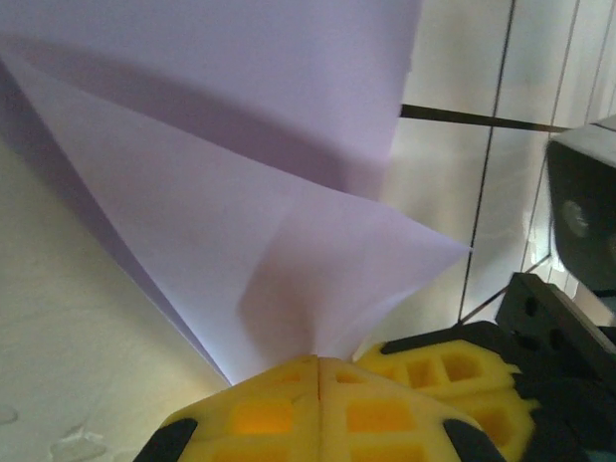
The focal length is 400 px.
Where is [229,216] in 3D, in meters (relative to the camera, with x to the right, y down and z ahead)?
(-0.016, -0.003, 0.082)

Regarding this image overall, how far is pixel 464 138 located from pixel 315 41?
0.301 feet

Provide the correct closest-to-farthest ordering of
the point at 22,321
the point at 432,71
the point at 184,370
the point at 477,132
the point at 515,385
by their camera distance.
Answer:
the point at 22,321
the point at 184,370
the point at 515,385
the point at 432,71
the point at 477,132

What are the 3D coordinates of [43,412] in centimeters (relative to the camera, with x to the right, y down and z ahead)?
(-4.4, 3.0, 6.4)

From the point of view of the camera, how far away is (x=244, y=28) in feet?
0.25

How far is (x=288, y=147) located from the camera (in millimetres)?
90

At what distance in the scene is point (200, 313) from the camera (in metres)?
0.08

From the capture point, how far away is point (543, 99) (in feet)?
0.73

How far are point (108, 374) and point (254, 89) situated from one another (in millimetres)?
61

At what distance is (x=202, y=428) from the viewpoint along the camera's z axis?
61 millimetres

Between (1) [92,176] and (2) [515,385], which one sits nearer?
(1) [92,176]

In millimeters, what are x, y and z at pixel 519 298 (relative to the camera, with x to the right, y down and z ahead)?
(75, 24, 139)

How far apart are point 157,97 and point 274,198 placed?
0.03 metres

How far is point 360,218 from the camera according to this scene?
4.36 inches

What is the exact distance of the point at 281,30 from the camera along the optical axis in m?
0.08

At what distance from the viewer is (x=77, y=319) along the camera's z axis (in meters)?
0.07

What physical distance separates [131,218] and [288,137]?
3.9 cm

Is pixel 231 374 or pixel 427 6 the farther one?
pixel 427 6

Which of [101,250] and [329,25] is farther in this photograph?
[329,25]

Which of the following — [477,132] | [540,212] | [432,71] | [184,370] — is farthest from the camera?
[540,212]

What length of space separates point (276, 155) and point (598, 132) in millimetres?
76

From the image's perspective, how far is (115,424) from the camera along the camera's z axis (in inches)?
2.93

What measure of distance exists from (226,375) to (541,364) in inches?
3.48
